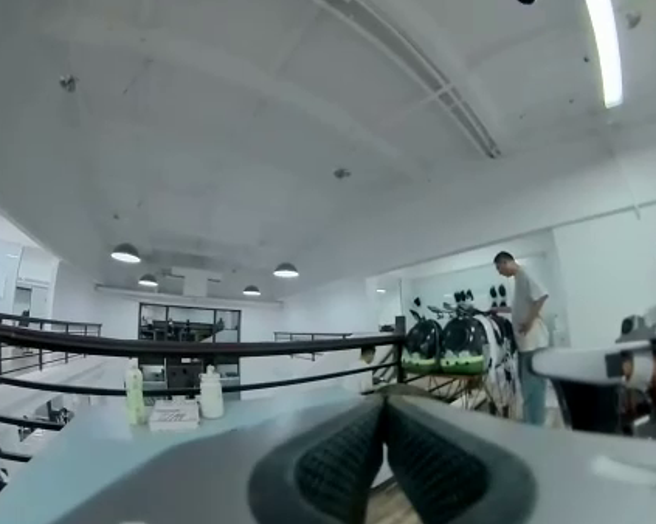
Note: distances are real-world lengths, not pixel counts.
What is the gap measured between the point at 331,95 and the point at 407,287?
15.564 ft

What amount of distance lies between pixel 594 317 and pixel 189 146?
5.835 meters

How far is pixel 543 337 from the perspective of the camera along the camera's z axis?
1454 millimetres

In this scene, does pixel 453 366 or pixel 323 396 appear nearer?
pixel 323 396

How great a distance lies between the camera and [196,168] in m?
3.765

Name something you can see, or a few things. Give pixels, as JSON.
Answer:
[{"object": "table", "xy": [81, 461]}]

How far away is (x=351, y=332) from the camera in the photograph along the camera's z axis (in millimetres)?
5260

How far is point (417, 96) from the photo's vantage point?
2.399m

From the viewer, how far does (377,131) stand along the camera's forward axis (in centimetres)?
304.2

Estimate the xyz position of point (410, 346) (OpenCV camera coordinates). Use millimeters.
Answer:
(633, 671, 1683)

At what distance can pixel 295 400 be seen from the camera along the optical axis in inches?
41.02

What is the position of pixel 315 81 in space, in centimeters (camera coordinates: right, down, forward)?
(-22.5, -205.8, 237.8)

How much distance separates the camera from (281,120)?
294.4cm

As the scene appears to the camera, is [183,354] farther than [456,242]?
No

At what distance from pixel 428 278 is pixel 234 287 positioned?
5.695 metres

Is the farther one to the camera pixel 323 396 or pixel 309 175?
pixel 309 175

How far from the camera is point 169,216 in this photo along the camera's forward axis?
504.6 centimetres

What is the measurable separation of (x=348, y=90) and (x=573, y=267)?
11.165ft
